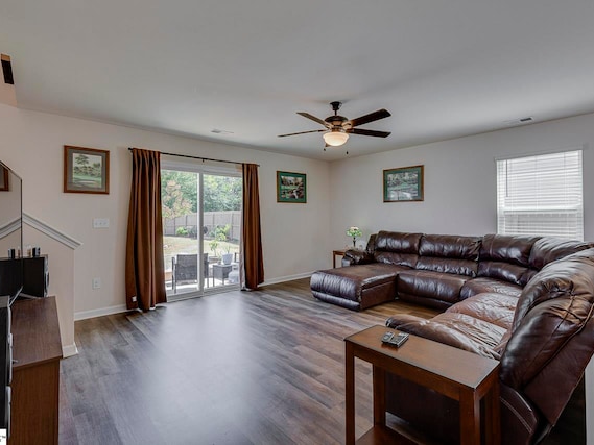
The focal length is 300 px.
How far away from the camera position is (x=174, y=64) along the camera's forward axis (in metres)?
2.46

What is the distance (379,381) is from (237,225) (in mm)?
3915

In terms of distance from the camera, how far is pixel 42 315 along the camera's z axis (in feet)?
6.55

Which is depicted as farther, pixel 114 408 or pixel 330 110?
pixel 330 110

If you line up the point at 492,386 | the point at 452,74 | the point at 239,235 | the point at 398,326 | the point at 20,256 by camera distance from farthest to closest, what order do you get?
the point at 239,235 > the point at 452,74 > the point at 20,256 > the point at 398,326 > the point at 492,386

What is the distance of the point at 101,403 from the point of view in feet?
6.74

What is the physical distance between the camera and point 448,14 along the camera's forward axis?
1891mm

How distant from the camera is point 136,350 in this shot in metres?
2.87

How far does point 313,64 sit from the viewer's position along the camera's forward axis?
8.13 feet

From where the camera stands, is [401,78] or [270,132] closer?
[401,78]

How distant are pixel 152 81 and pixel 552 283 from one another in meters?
3.23

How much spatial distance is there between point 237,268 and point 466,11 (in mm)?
4520

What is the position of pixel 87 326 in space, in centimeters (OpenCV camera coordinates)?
(-245, 122, 349)

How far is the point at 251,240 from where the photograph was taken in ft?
17.2

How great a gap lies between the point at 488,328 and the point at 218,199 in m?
4.08

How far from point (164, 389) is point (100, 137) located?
3294mm

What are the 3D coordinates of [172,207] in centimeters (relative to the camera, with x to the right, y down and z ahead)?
(-187, -22, 452)

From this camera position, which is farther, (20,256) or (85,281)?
(85,281)

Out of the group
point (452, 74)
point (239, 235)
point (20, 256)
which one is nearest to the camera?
point (20, 256)

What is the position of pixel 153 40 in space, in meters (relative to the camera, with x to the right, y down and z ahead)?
(-1.01, -1.29, 2.12)

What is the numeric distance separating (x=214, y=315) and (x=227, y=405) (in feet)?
6.41

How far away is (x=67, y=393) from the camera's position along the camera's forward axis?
2163 mm

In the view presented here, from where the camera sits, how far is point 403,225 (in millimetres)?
5670
